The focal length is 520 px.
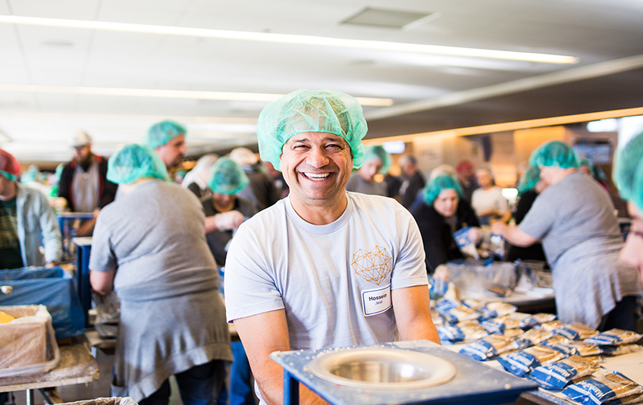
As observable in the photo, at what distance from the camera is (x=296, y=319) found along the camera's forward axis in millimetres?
1382

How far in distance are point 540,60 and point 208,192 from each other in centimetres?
483

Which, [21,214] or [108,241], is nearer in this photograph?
[108,241]

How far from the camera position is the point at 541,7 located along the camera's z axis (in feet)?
15.8

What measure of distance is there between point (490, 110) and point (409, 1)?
513cm

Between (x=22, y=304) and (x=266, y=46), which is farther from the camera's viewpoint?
(x=266, y=46)

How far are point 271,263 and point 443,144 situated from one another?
10385 millimetres

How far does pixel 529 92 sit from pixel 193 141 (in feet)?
41.6

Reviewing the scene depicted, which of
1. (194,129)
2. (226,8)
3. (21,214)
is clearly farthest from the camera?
(194,129)

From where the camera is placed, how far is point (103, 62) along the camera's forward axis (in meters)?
6.94

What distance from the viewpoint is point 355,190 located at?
488cm

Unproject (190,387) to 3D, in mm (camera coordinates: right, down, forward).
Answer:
(-620, 877, 2475)

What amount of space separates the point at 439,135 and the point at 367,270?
1034 cm

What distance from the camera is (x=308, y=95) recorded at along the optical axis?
1426 mm

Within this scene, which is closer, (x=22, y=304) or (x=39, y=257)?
(x=22, y=304)

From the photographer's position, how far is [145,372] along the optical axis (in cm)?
230

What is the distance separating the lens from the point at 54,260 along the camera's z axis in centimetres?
305

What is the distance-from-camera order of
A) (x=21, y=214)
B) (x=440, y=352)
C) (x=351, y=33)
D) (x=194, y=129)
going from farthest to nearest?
(x=194, y=129) → (x=351, y=33) → (x=21, y=214) → (x=440, y=352)

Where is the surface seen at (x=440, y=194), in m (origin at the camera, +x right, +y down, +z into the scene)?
(0.82, -0.06, 3.62)

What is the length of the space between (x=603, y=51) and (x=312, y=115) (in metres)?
6.46

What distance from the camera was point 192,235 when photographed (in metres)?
2.43

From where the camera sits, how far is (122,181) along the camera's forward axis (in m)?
2.54

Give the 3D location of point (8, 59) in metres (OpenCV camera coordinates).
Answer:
(-4.01, -1.84, 6.69)
